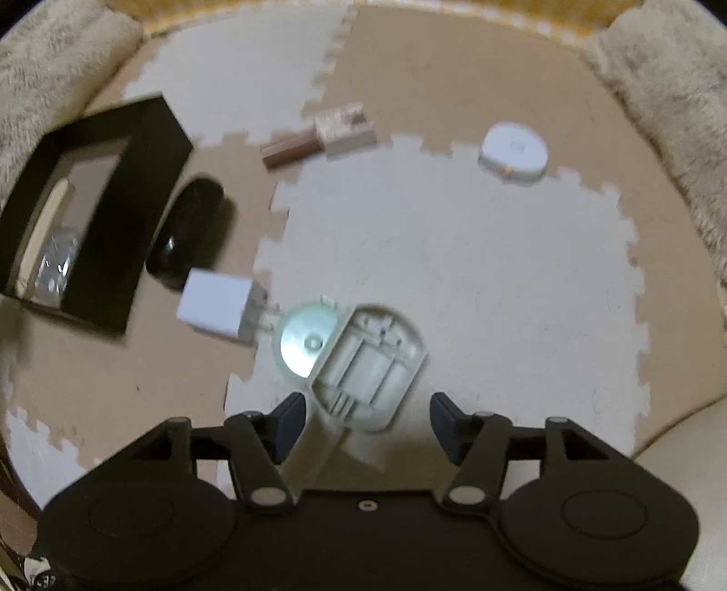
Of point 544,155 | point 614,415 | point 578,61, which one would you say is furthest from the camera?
point 578,61

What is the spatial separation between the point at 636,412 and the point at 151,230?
39.1 cm

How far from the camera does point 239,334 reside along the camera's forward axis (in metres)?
0.18

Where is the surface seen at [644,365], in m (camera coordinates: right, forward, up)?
(0.207, 0.193, -0.038)

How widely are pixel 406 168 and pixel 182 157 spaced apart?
18.6 centimetres

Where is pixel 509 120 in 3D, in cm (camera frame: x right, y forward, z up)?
(12.4, 24.9, 17.5)

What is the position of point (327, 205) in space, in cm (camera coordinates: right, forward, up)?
(-3.0, 22.5, 7.6)

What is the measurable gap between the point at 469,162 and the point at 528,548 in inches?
9.98

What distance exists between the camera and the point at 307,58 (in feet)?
0.90

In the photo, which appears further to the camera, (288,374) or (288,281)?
(288,281)

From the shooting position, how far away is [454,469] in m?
0.18

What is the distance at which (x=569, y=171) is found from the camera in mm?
235

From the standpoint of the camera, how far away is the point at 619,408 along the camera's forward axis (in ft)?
0.61

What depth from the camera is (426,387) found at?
0.635 feet

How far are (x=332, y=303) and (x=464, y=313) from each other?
0.08m

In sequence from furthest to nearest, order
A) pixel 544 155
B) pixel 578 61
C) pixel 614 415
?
pixel 578 61 → pixel 544 155 → pixel 614 415

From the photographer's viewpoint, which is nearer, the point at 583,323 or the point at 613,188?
the point at 583,323

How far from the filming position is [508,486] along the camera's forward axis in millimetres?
172

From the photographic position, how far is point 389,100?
253 mm

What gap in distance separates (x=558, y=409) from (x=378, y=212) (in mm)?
177

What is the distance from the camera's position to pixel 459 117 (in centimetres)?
24.8

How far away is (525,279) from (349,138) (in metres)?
0.16

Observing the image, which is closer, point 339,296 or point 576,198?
point 339,296
